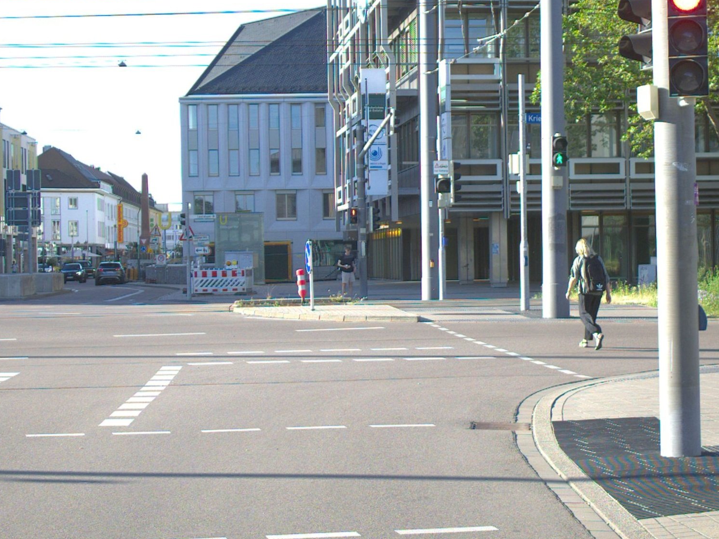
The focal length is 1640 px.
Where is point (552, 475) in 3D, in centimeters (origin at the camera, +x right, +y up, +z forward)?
(130, -137, 1101)

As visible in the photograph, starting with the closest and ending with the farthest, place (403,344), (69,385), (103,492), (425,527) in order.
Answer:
(425,527)
(103,492)
(69,385)
(403,344)

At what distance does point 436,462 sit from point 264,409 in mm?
3749

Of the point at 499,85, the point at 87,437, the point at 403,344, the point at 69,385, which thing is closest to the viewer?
the point at 87,437

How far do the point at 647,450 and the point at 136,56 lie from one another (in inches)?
1046

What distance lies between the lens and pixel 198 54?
1456 inches

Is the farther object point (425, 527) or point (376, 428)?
point (376, 428)

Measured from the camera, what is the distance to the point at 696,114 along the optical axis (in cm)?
6233

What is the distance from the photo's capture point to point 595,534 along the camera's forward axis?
8.62m

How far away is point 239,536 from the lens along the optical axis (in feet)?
28.0

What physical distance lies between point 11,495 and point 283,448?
2.81m

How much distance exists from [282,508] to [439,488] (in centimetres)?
120

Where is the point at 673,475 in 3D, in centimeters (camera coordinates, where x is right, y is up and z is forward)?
(204, -133, 1068)

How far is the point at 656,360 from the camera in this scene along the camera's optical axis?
21.2 metres

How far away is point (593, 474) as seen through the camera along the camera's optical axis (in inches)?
428

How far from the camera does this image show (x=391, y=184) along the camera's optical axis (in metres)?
66.9

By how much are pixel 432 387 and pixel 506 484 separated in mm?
6858

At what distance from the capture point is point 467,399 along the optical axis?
15900 mm

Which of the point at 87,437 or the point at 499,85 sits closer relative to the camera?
the point at 87,437

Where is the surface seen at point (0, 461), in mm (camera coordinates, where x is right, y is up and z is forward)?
(-2487, -1324, 11386)

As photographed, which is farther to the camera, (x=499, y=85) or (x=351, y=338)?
(x=499, y=85)

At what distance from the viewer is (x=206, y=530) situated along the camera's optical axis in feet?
28.8

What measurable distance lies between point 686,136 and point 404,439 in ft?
188
